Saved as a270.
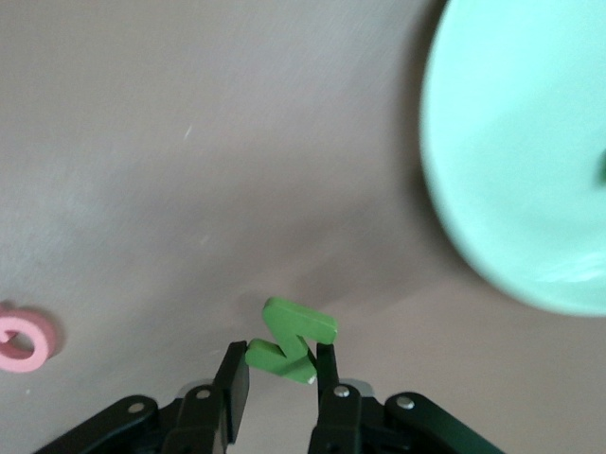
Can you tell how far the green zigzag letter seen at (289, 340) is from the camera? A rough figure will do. 15 cm from the camera.
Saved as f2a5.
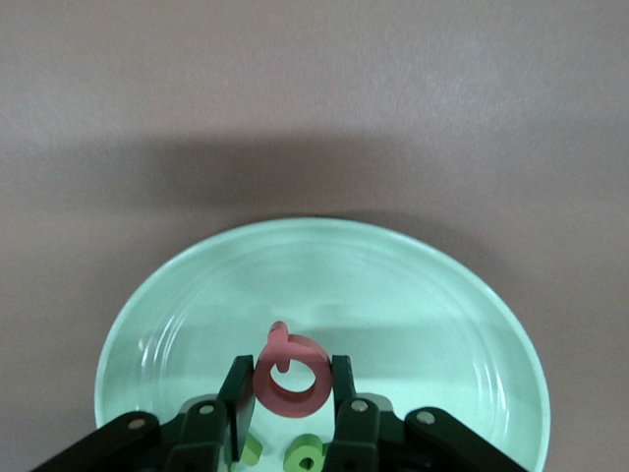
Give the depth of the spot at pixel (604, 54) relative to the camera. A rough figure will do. Roughly 14 cm.
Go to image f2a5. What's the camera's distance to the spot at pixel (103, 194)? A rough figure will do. It's about 17 cm away.
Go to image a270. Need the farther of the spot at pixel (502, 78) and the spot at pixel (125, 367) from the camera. It would be the spot at pixel (125, 367).
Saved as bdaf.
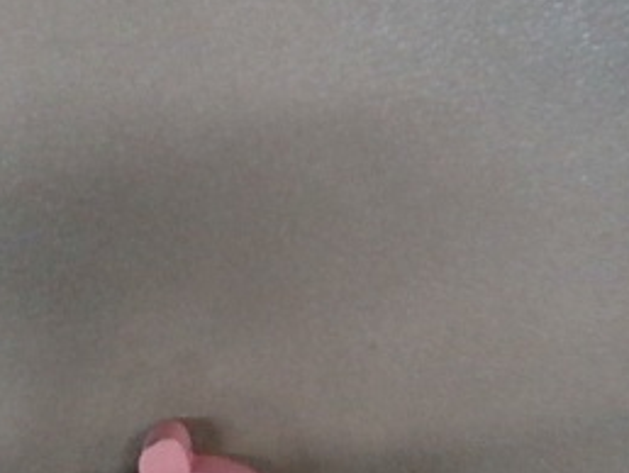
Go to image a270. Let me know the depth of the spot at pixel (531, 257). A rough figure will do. It's 18 cm away.
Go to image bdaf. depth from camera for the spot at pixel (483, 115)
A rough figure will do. Estimated at 14 cm.
